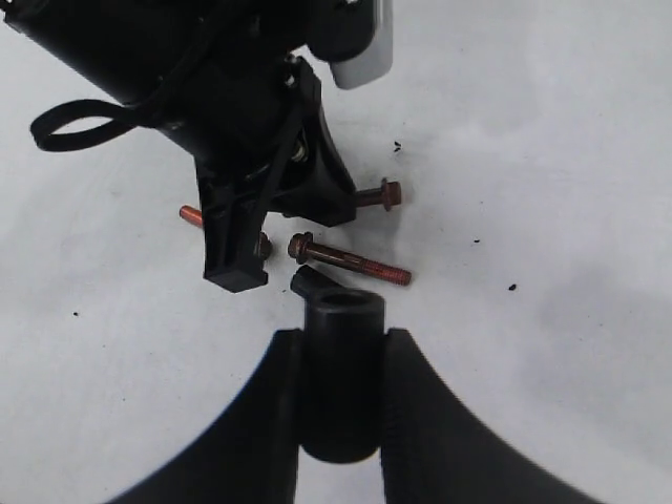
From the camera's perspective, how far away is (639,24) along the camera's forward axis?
0.314 metres

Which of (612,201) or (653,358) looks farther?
(612,201)

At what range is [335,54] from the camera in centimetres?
18.9

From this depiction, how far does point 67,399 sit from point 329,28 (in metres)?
0.285

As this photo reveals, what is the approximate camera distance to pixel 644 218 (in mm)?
276

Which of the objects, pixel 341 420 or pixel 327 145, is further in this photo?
pixel 327 145

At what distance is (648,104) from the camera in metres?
0.296

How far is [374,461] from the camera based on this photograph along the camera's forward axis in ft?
0.881

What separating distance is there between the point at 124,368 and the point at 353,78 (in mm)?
238

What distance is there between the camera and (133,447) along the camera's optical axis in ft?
1.001

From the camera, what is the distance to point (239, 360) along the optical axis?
0.306 m

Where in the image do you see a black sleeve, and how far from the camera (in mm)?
[341, 389], 105 mm

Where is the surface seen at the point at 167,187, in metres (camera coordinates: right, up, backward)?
(-0.123, 0.029, -0.365)

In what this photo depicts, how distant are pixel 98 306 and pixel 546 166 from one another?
0.299m

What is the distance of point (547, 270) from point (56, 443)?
1.018 feet

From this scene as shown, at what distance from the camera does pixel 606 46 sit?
0.315 meters

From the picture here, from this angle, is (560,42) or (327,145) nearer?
(327,145)

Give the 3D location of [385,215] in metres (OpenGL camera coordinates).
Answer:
(0.028, 0.008, -0.315)
